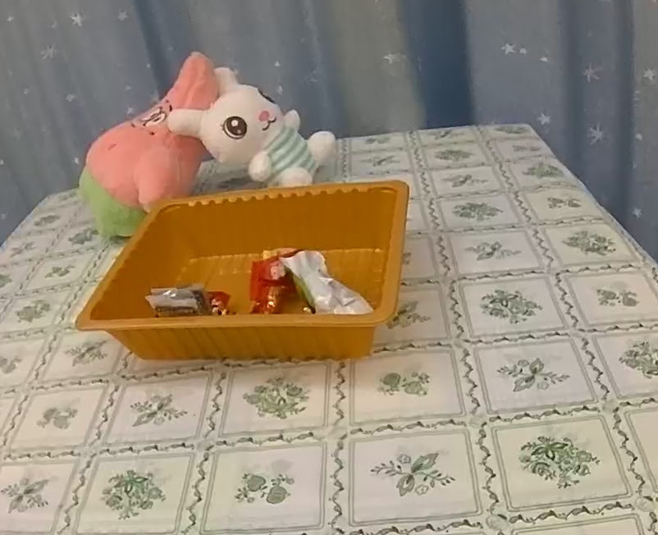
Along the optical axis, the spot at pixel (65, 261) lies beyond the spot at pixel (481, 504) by thirty-eight centimetres.
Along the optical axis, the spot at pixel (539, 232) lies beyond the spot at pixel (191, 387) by twelve centimetres.
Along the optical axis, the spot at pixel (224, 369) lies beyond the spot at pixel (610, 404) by ten centimetres.
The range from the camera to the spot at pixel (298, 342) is forty-eight centimetres.
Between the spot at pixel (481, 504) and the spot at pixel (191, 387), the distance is twenty-six centimetres.
